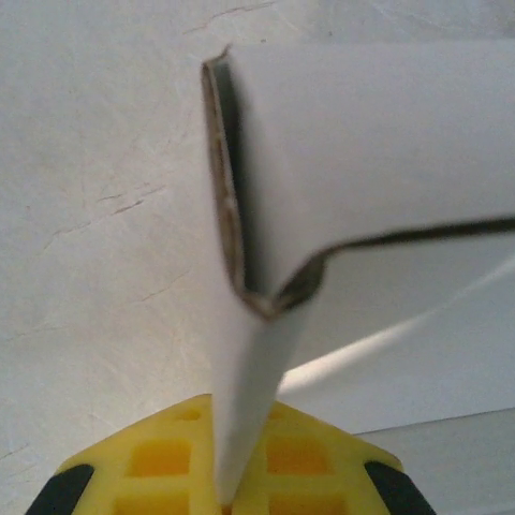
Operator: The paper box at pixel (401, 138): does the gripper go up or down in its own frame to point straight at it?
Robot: Go up.
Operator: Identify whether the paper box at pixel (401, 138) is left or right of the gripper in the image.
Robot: I'm going with right.
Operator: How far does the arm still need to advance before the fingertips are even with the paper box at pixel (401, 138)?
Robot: 5.4 centimetres more.
